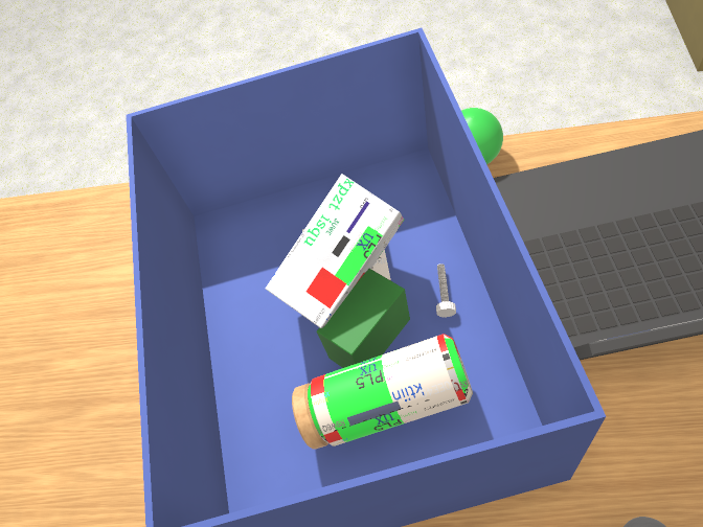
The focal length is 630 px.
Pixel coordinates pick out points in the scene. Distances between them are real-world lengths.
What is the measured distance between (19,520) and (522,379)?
1.615ft

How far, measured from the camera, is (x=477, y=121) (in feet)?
2.222

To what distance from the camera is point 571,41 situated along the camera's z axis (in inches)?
76.69

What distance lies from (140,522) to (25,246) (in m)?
0.387

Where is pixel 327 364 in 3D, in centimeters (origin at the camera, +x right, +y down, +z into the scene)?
(-2.3, 10.0, 62.7)

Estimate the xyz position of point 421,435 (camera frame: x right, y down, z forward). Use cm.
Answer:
(6.3, 15.6, 57.6)

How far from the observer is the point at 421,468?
0.399m

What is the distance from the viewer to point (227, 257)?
71.5cm

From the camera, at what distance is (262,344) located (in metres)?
0.650

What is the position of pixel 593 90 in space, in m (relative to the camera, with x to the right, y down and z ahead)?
(0.697, -0.498, 1.831)

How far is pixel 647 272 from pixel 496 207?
210 millimetres

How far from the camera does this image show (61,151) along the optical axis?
206.0 centimetres

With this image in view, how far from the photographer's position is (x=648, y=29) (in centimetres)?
192.2

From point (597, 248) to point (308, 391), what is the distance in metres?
0.321

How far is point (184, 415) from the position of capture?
52.3 centimetres

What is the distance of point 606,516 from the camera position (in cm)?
52.1

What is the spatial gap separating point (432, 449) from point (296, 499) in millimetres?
200

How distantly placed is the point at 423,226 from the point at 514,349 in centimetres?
17.5
